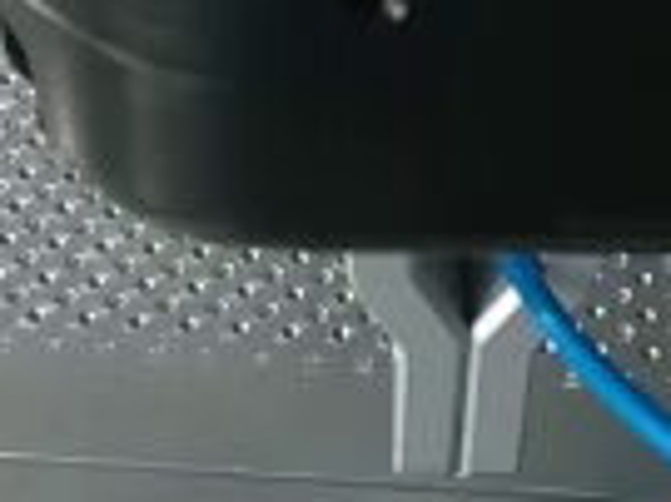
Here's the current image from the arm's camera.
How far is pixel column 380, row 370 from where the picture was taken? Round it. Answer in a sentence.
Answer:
The camera sees pixel column 380, row 370 at a depth of 23 inches.
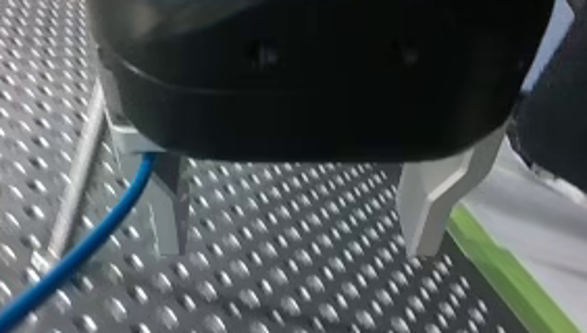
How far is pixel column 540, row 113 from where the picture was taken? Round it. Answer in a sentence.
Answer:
The camera sees pixel column 540, row 113 at a depth of 33 inches.
